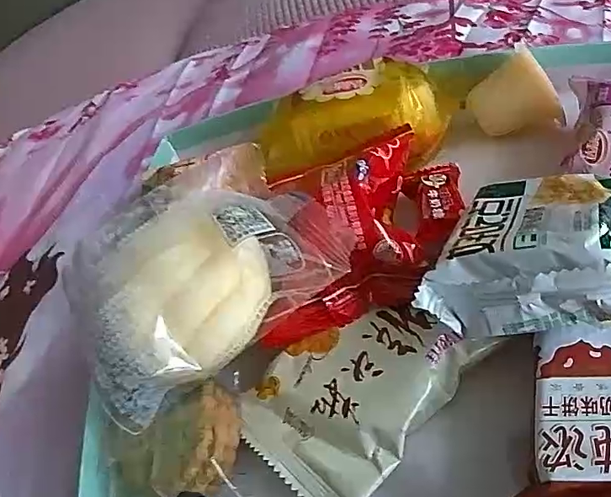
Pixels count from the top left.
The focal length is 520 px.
Question: How far into the scene is pixel [523, 197], counting from the camera? Tell me briefly.
Answer: Pixel [523, 197] sits about 6.2 inches away.

Question: Where in the image can you see a brown-and-white biscuit pack?
Answer: [597, 417]

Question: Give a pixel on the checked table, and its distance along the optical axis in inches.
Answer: I'd need a view that shows the checked table, and this one doesn't.

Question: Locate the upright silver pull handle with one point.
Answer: I can't tell, because I don't see any upright silver pull handle.

